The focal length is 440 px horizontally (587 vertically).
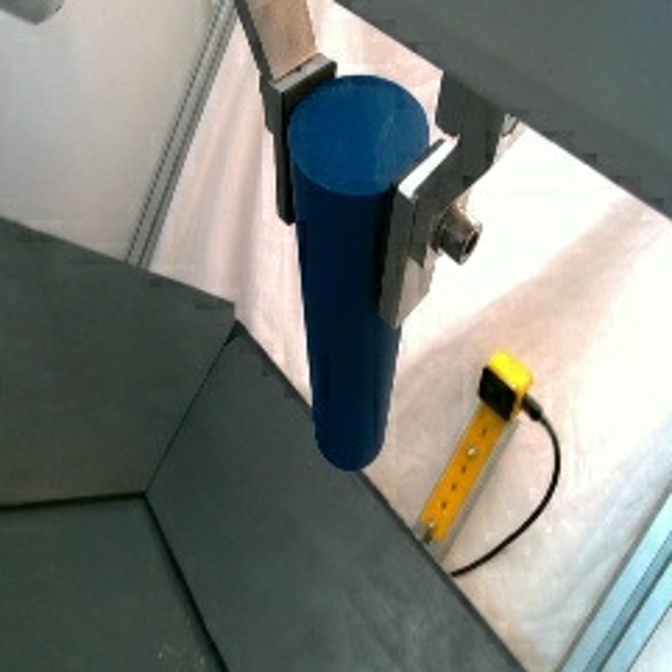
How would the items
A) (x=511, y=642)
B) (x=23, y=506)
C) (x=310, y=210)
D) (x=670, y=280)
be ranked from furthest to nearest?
(x=511, y=642), (x=670, y=280), (x=23, y=506), (x=310, y=210)

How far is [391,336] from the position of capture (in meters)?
0.156

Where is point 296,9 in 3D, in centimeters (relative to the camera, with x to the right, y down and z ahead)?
(-1.1, -7.0, 12.3)

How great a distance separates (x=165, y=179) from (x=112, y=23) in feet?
0.763

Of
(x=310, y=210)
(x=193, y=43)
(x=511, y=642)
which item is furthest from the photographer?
(x=193, y=43)

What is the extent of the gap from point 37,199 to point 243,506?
0.655 metres

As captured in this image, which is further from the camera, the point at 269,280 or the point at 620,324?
the point at 269,280

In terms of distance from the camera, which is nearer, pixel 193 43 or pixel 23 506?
pixel 23 506

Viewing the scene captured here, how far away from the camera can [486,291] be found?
543 millimetres

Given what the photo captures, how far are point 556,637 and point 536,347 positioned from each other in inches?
9.17

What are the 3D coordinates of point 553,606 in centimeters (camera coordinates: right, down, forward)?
(23.2, 21.7, 47.0)

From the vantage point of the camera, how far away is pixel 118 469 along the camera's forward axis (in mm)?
480

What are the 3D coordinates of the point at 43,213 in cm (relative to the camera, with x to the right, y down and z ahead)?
(-56.6, -17.8, 81.7)

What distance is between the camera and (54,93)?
2.519 ft

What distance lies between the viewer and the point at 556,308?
50.3cm

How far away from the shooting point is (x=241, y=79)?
85.3 centimetres

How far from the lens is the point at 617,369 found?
467 mm

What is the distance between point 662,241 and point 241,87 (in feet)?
2.348

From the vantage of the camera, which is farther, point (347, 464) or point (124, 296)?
point (124, 296)

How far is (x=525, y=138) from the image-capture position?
0.553 metres

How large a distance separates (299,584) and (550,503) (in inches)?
11.05

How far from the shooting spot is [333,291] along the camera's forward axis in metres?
0.136

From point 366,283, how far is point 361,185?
0.025 m
